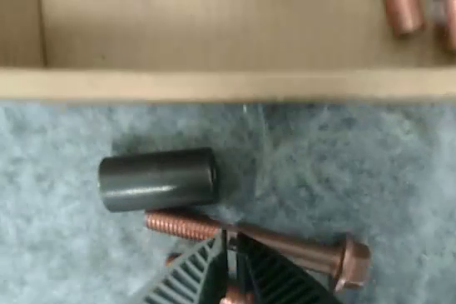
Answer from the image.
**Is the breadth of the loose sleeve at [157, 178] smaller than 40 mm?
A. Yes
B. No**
A. Yes

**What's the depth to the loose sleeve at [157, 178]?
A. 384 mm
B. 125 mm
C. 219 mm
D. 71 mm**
B. 125 mm

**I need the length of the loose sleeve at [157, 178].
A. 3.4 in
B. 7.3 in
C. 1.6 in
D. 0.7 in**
C. 1.6 in

